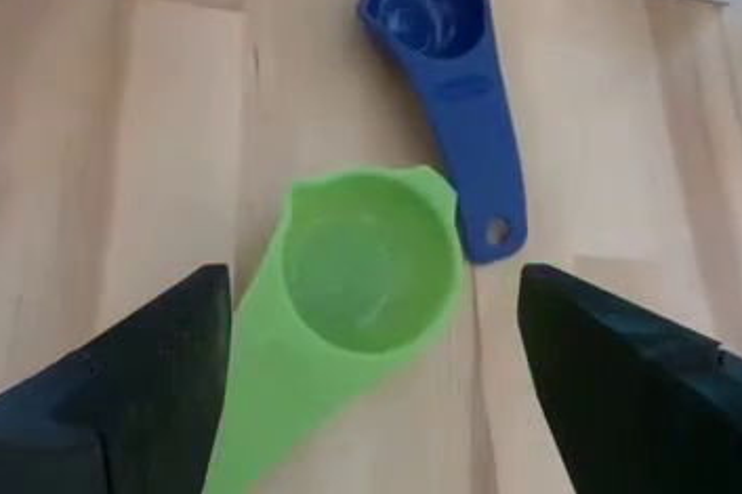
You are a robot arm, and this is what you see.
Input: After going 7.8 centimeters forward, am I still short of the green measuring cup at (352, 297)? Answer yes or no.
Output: Yes
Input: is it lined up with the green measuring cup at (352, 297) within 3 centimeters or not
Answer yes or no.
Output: No
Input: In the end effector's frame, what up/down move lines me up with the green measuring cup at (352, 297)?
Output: 6.7 centimeters down
